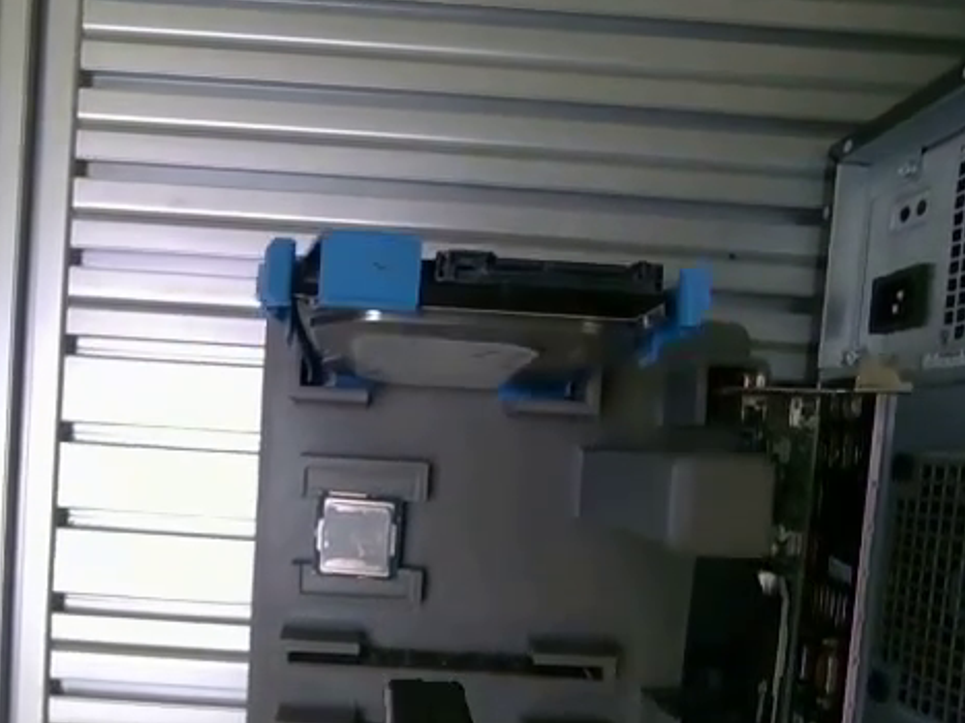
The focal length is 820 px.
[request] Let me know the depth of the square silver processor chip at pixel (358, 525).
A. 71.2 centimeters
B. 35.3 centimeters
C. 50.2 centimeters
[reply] B.
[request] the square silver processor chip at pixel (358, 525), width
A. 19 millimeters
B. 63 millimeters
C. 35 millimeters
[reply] C.
